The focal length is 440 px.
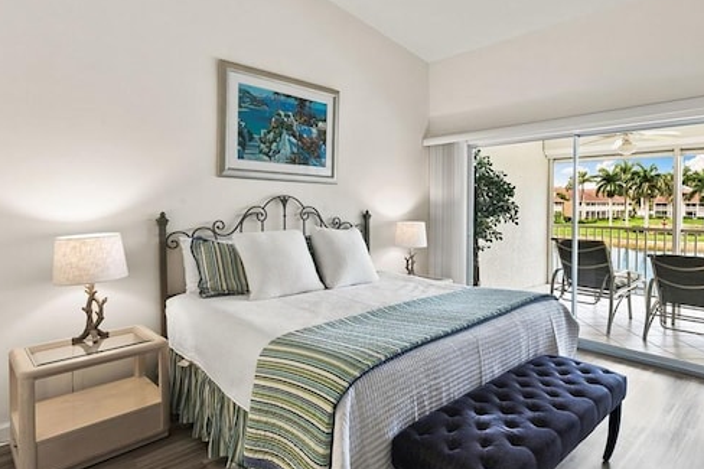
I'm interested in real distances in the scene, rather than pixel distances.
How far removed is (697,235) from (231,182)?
374 cm

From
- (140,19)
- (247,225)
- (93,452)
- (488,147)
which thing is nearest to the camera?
(93,452)

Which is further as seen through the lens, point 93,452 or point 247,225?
point 247,225

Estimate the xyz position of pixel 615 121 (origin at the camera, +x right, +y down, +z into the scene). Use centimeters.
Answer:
(213, -91, 329)

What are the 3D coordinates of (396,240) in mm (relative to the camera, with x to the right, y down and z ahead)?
(453, 50, 4361)

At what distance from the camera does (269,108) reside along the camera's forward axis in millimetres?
3560

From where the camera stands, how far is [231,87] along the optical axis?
3342mm

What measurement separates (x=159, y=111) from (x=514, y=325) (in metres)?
2.67

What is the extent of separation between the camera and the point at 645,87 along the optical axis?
3.18m

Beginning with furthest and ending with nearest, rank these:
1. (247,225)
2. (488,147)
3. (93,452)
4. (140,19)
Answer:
(488,147)
(247,225)
(140,19)
(93,452)

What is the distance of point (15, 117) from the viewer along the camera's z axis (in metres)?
2.60

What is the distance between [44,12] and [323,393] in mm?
2689

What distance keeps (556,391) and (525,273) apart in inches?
113

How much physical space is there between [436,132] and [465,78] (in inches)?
26.2

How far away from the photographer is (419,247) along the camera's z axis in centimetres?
442

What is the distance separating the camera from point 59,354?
2.48m

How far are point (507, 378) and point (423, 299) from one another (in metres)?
0.76

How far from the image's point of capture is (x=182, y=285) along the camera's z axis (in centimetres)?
329

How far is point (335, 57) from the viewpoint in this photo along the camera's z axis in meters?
3.97

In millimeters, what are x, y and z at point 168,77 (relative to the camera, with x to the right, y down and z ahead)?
(-1255, -1093, 3093)

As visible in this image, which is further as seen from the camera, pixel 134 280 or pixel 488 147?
pixel 488 147

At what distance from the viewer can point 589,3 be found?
3285 millimetres

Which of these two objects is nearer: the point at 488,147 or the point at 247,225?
the point at 247,225
